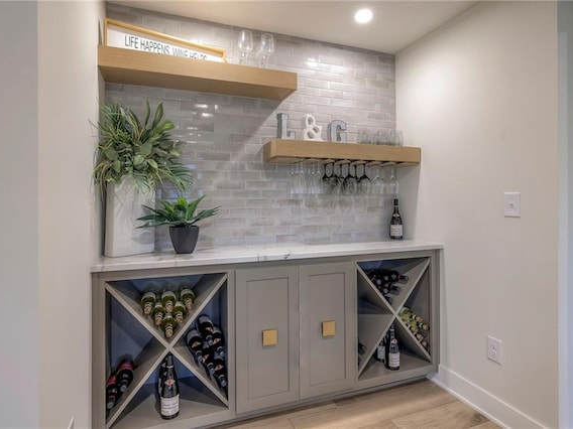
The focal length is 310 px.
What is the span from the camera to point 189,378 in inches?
76.8

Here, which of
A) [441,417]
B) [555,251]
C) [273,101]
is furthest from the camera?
[273,101]

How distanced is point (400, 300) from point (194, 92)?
192 cm

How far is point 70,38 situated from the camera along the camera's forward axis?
103cm

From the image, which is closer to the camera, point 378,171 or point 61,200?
point 61,200

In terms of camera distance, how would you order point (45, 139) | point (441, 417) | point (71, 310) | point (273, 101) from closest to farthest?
point (45, 139), point (71, 310), point (441, 417), point (273, 101)

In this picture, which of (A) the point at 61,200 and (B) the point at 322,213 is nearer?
(A) the point at 61,200

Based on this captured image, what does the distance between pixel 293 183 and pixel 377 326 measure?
3.69 feet

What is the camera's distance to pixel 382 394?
2.00 meters

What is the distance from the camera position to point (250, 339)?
1.67 metres

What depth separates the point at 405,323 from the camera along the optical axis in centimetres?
215

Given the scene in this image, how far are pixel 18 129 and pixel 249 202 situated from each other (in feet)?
4.84

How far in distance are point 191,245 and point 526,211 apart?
1.73 meters

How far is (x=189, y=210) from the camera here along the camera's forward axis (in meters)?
1.66

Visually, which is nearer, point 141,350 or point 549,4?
point 549,4

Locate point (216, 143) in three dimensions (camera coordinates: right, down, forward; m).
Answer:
(-0.46, -0.47, 2.04)

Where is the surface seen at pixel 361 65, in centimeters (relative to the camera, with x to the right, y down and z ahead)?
(58, -115, 245)

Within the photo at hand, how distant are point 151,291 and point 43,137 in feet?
4.02

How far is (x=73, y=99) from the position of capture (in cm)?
108

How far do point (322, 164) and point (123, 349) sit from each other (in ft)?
5.76

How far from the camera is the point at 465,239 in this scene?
1959 millimetres

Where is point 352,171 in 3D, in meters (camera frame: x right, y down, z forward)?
(0.50, -0.33, 2.41)

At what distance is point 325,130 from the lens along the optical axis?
233 centimetres
